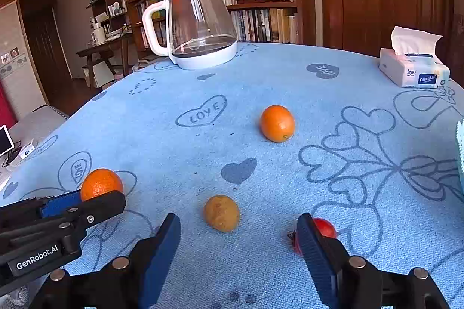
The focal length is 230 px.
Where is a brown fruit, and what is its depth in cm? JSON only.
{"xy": [222, 213], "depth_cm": 16.2}
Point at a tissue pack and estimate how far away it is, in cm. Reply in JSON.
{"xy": [413, 72], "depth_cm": 28.5}
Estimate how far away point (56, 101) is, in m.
2.911
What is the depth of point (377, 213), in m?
0.159
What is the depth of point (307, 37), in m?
1.128
